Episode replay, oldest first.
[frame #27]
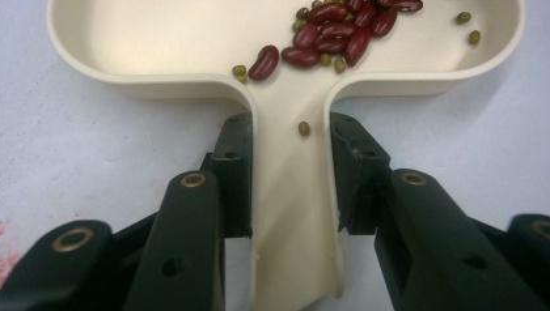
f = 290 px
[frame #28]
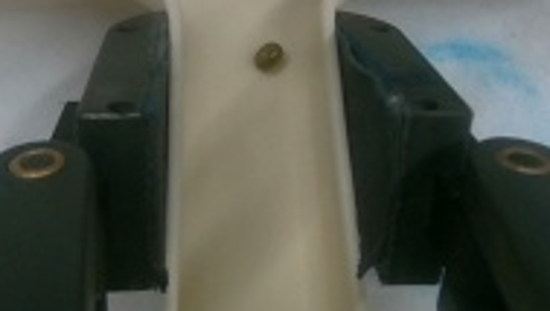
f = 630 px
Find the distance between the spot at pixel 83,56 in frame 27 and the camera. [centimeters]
Maybe 9.9 centimetres.
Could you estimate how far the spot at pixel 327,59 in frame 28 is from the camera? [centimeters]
Roughly 8.8 centimetres from the viewpoint.
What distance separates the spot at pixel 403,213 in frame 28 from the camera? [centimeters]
7.1 centimetres or so.
